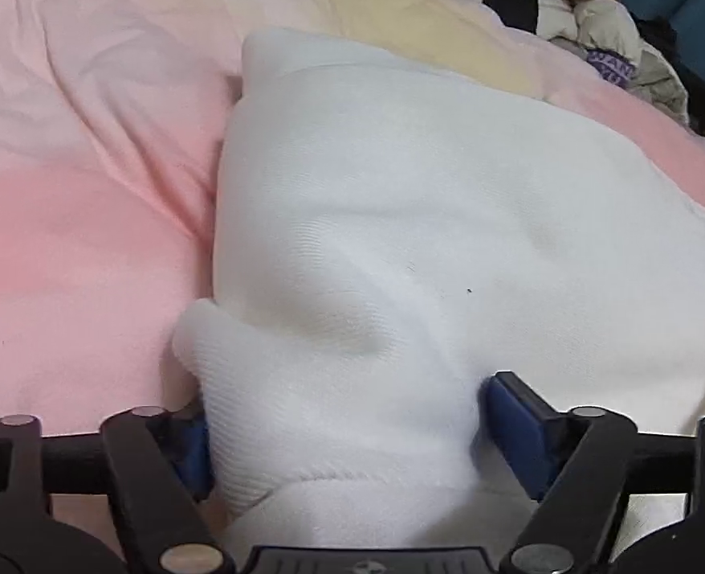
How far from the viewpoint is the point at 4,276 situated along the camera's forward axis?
162 millimetres

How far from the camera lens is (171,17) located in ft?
1.07

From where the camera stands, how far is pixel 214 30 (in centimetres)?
34.3

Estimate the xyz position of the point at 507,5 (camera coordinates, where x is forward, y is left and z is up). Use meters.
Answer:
(1.084, -0.309, 0.557)

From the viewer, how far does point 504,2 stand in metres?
1.08

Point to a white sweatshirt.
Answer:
(445, 229)

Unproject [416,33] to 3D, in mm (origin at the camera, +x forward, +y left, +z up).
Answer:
(474, -53, 212)

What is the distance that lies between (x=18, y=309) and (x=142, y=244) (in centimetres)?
5.3

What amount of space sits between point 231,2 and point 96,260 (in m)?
0.26

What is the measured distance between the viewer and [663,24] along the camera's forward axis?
127.7 cm

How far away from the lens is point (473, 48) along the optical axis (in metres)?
0.51

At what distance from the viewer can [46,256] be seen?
175 mm

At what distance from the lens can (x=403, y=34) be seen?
0.46 m
